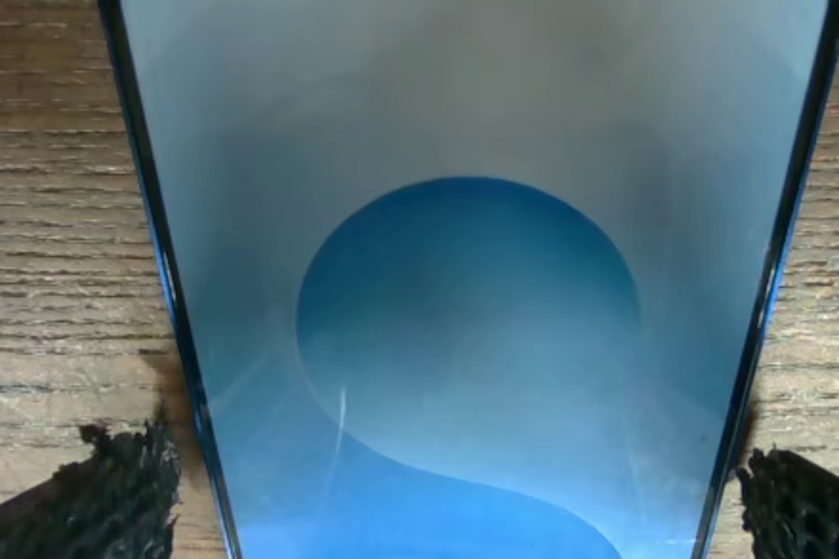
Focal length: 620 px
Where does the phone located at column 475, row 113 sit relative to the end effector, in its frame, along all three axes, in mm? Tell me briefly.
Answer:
Approximately 1 mm right, 56 mm up and 0 mm back.
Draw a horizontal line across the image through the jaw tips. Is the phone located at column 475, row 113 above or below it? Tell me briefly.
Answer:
The phone located at column 475, row 113 appears above the jaw tips in the image.
